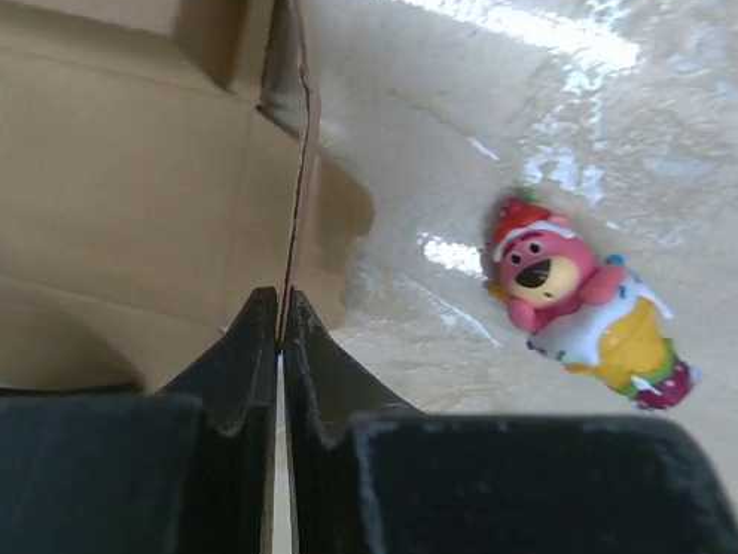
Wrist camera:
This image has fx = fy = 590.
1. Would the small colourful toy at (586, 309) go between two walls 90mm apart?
Yes
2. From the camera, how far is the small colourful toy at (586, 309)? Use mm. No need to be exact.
Approx. 179mm
